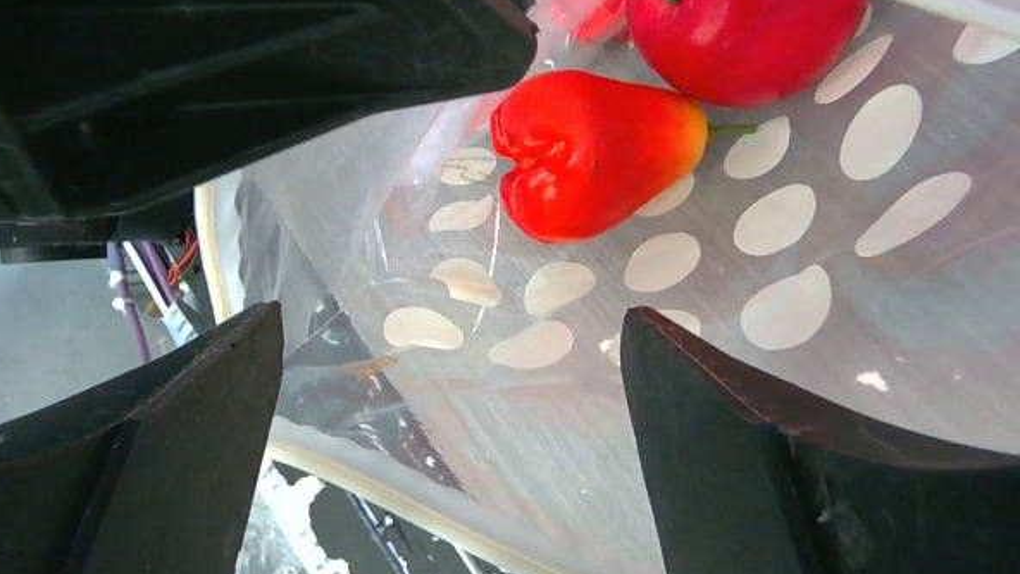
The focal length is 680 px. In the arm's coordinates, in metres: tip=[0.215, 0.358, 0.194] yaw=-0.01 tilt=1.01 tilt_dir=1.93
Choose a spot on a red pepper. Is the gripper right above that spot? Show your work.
Red pepper: at (597, 143)
Spot straight below the gripper: (656, 288)
Offset right in the picture: about 0.000 m
Offset up in the picture: about 0.053 m
Picture right, in the arm's axes = (cos(yaw), sin(yaw)) = (cos(-0.01), sin(-0.01)) = (1.000, -0.010)
Picture up, in the arm's axes = (-sin(yaw), cos(yaw)) = (0.010, 1.000)
Move = offset right * picture right + offset up * picture up = 0.000 * (1.000, -0.010) + 0.053 * (0.010, 1.000) = (0.001, 0.053) m
New position = tip + move = (0.215, 0.358) + (0.001, 0.053) = (0.216, 0.411) m
Length of the move = sqrt(0.001^2 + 0.053^2) = 0.053 m
Lined up (within 0.02 m)? 0.053 >= 0.02, so no
